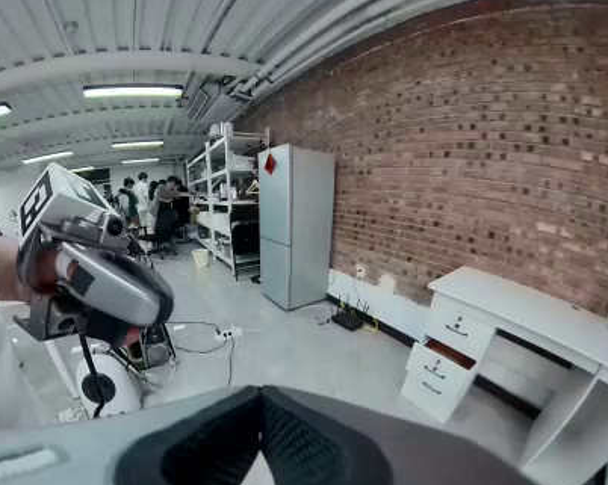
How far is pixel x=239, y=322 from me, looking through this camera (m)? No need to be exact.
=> Around 1.98 meters.
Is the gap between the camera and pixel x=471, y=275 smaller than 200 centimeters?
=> Yes.
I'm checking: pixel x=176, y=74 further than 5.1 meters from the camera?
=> No.
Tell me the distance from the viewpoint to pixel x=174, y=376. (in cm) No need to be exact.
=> Roughly 123 centimeters from the viewpoint.
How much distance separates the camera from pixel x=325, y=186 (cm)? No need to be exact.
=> Around 223 centimeters.
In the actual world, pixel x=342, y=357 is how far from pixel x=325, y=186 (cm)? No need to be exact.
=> 153 centimeters
